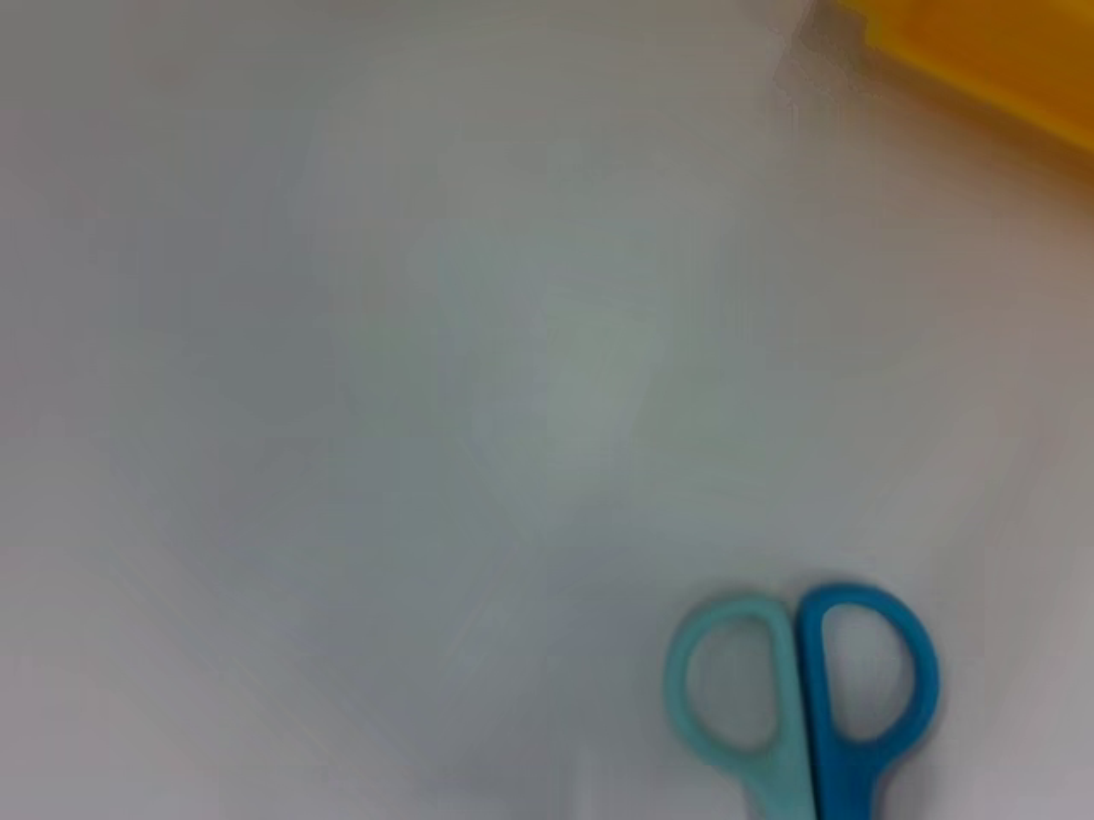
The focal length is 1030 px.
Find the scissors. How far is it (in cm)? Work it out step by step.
Location: (811, 773)
Edges: (665, 701), (937, 701)
Size in the image = 937 − 665 = 272 px
Actual size ≈ 5.2 cm
Distance from the camera = focal length × actual size ÷ size in the image = 1030 × 5.2 ÷ 272 = 19.7 cm
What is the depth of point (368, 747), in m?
0.21
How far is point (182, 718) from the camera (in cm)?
21.1
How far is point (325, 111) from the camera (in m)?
0.22
